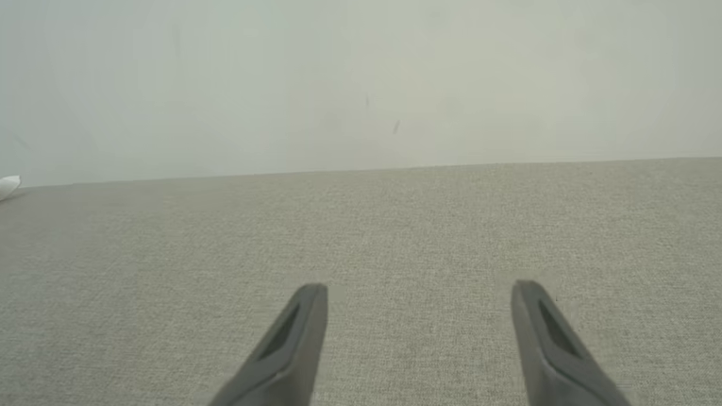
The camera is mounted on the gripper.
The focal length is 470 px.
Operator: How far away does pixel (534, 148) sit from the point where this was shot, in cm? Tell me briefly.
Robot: The depth of pixel (534, 148) is 60.5 cm.
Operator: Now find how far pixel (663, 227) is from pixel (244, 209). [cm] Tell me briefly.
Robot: The straight-line distance between pixel (244, 209) and pixel (663, 227) is 33.2 cm.
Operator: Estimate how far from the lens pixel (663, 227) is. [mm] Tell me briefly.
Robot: From where the picture was taken, pixel (663, 227) is about 293 mm away.
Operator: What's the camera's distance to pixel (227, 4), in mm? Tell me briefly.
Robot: The camera is separated from pixel (227, 4) by 639 mm.
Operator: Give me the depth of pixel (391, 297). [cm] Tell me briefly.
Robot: From the viewpoint of this photo, pixel (391, 297) is 26.9 cm away.
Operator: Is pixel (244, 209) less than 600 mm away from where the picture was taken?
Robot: Yes
